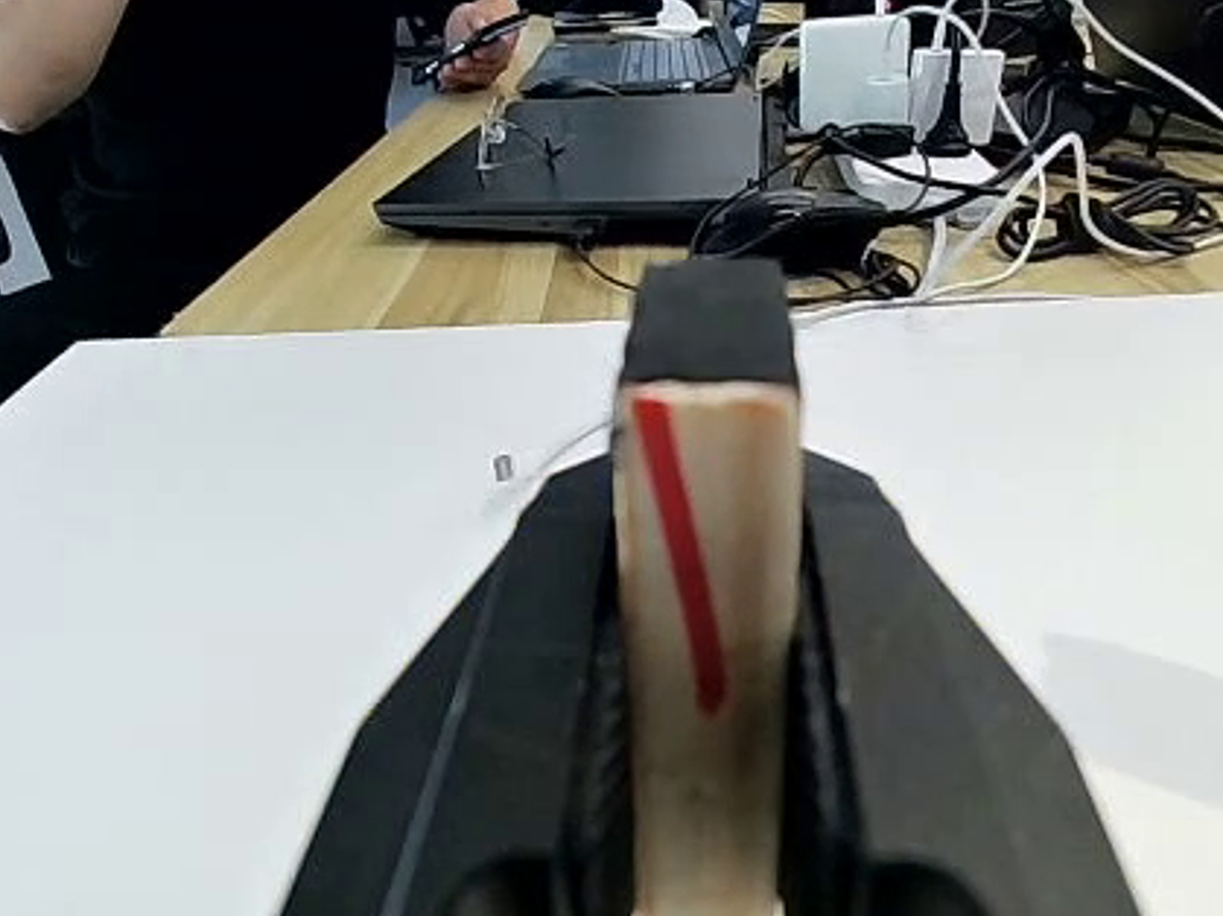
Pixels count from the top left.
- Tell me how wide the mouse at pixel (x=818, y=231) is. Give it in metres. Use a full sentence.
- Edge to edge, the mouse at pixel (x=818, y=231) spans 0.049 m.
